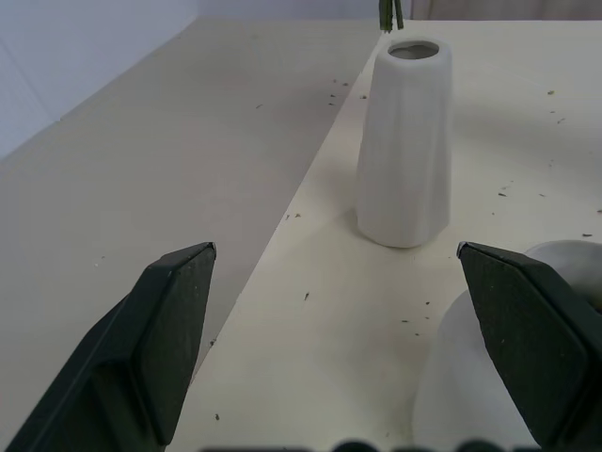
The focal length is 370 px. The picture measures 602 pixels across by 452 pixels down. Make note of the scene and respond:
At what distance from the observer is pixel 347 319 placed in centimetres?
26.4

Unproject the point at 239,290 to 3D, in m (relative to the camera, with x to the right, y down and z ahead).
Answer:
(-0.049, 0.050, 0.294)

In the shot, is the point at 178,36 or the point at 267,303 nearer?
the point at 267,303

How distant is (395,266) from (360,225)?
0.043 m

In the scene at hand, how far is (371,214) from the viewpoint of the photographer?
0.285 m

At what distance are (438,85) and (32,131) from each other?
1.732 feet

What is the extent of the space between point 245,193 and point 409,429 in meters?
0.250

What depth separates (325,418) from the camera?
21.9 centimetres

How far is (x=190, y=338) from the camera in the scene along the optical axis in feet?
0.265

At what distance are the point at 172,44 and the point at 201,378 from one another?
657 mm

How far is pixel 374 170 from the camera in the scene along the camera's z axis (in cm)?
26.0

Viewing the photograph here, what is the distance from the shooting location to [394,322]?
0.257 metres

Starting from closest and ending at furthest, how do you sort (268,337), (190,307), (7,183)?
(190,307) < (268,337) < (7,183)

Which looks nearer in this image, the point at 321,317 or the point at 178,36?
the point at 321,317

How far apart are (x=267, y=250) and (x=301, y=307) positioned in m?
0.064

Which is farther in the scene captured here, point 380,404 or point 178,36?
point 178,36

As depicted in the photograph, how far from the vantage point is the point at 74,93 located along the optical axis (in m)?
0.544

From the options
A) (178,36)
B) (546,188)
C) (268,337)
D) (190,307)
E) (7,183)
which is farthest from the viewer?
(178,36)

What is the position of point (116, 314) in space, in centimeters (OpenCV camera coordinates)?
(-3.3, 1.6, 6.6)

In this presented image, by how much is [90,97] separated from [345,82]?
0.396 m

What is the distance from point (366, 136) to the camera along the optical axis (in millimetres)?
254

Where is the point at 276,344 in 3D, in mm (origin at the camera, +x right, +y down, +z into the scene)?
(-17, 81, 258)

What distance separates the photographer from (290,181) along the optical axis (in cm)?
37.6
